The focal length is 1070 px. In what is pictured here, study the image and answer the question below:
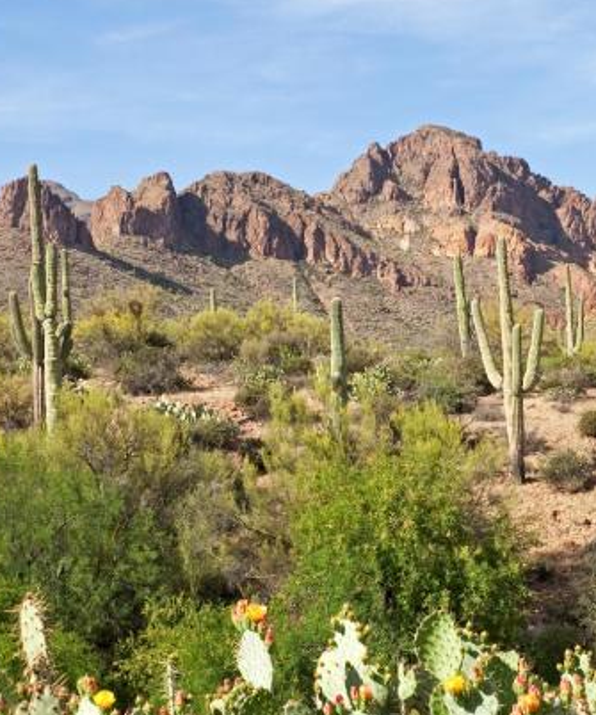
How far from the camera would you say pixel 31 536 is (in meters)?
14.3

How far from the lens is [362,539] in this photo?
43.6 feet

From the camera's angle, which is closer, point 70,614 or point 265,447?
point 70,614

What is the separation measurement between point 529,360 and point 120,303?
19.9 meters

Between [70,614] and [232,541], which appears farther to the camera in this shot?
[232,541]

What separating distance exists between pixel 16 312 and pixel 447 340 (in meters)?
16.0

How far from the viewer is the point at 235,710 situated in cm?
525

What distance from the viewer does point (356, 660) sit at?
18.9 ft

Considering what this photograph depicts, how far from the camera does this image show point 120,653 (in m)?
13.3

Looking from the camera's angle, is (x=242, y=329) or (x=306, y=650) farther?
(x=242, y=329)

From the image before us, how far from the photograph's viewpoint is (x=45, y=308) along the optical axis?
18123mm

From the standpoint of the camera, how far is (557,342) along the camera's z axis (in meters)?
34.2

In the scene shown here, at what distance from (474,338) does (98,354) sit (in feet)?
36.2

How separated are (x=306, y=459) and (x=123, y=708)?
6.66 m

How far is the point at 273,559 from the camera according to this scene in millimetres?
15801

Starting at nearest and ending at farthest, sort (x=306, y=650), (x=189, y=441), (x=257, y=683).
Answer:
(x=257, y=683) → (x=306, y=650) → (x=189, y=441)

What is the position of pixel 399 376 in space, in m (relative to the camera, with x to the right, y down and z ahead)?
(2.46, 0.45, 26.26)

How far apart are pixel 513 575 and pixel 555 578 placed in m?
3.02

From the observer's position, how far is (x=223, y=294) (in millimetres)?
70129

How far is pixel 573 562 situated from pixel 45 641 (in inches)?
474

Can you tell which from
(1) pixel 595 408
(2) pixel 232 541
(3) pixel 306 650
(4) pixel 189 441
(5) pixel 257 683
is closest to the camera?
(5) pixel 257 683

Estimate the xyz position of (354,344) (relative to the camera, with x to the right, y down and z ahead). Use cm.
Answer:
(173, -41, 3283)

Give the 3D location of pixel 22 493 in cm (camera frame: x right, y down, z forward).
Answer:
(-387, 191, 1500)
